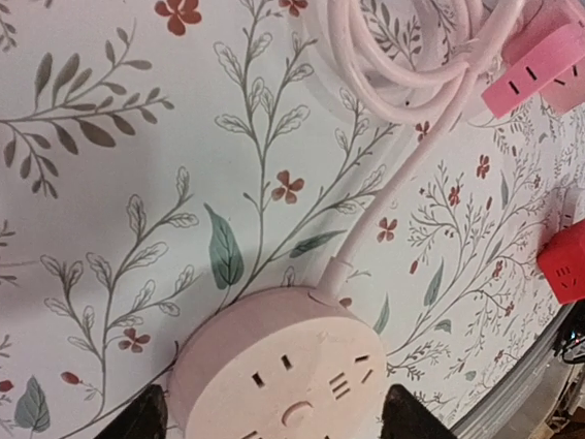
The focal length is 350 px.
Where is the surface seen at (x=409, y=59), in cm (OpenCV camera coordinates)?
(5.8, -7.9, 15.6)

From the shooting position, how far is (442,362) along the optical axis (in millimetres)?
244

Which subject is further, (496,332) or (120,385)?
(496,332)

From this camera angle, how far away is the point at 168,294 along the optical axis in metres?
0.13

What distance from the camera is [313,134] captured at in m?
0.14

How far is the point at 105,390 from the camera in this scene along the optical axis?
121mm

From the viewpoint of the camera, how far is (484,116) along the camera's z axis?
197 mm

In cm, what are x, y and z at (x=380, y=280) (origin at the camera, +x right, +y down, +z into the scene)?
(4.7, 3.2, 18.1)

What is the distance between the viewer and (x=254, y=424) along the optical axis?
0.13 m

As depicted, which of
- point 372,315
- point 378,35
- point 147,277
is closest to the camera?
point 147,277

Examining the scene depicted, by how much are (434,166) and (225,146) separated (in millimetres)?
118

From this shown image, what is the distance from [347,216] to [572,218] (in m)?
0.32

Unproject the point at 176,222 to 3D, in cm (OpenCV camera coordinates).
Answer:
(-4.2, 0.1, 12.2)

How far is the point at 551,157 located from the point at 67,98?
364mm

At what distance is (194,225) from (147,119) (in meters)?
0.04

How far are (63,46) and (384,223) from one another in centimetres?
15.7

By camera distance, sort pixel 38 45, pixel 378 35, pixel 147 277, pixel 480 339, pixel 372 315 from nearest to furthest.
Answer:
1. pixel 38 45
2. pixel 147 277
3. pixel 378 35
4. pixel 372 315
5. pixel 480 339

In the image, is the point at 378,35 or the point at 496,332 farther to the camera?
the point at 496,332

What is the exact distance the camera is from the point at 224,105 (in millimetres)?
120

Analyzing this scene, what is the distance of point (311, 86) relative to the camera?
0.442 ft

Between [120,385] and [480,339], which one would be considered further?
[480,339]

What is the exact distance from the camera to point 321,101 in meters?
0.14

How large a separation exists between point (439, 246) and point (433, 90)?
9.1cm
